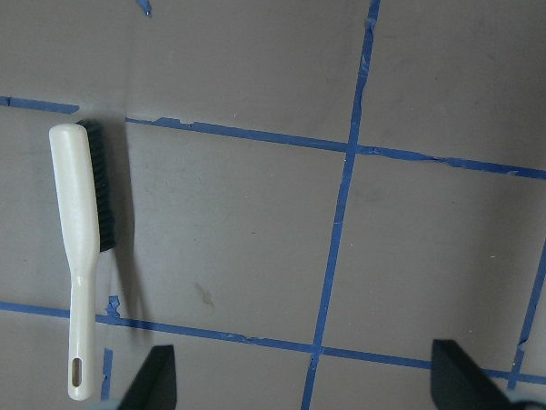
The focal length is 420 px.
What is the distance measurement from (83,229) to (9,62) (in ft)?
0.666

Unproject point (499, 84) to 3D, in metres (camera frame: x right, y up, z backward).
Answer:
(0.241, 0.129, -0.449)

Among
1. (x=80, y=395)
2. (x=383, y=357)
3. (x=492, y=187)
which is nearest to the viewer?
(x=80, y=395)

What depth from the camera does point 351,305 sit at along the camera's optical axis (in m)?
0.495

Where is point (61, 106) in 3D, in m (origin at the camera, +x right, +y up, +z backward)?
(-0.232, 0.108, -0.459)

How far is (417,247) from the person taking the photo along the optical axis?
48.2 centimetres

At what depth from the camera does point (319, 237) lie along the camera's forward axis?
481 mm

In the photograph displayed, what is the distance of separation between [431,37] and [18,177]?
477 mm

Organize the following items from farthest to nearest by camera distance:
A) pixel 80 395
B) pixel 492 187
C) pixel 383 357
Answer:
pixel 383 357 > pixel 492 187 > pixel 80 395

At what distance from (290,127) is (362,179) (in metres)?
0.099

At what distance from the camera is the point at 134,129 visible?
0.463m

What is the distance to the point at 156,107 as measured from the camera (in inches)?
18.04

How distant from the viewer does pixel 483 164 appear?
0.464m

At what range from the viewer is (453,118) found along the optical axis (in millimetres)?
456

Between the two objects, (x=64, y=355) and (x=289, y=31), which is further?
(x=64, y=355)

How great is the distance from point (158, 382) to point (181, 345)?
40.7 cm

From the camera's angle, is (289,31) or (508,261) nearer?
(289,31)

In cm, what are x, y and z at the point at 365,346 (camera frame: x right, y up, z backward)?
(11.0, -16.8, -50.4)

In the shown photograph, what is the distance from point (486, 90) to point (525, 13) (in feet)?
0.282

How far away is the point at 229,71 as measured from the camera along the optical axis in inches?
17.73

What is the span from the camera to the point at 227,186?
18.60 inches

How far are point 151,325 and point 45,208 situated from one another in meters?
0.182

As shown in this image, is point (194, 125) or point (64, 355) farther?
point (64, 355)
